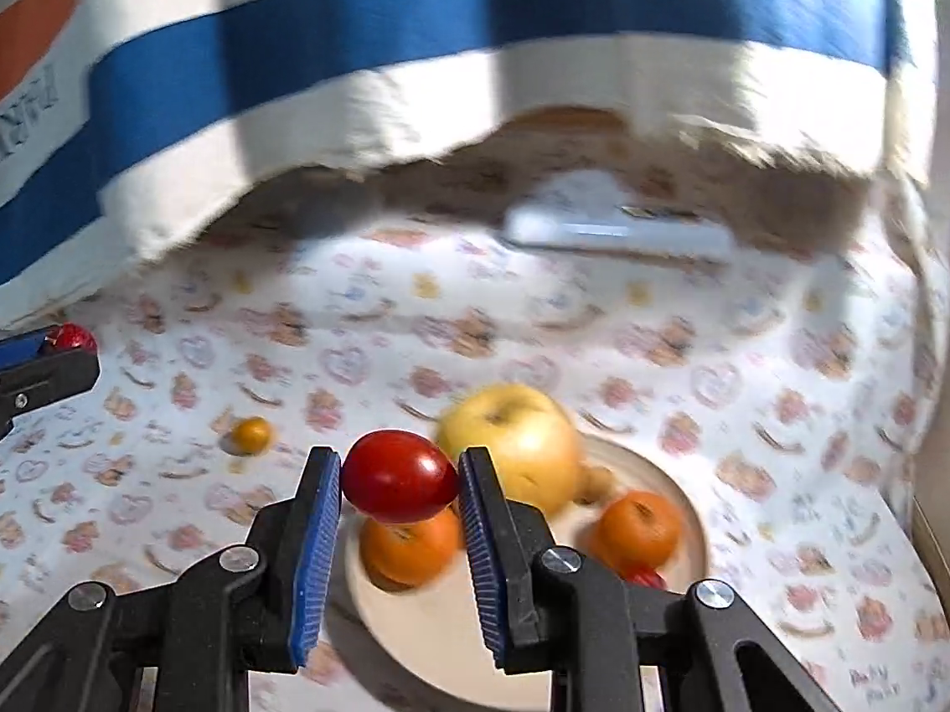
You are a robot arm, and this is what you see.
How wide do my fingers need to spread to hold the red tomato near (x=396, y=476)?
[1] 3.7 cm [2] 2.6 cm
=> [2]
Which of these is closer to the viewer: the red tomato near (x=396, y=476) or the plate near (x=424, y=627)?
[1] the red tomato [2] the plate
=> [1]
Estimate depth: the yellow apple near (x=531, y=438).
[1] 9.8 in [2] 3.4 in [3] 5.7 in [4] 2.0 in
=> [1]
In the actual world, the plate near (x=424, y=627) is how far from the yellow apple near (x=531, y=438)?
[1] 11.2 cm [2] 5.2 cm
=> [1]
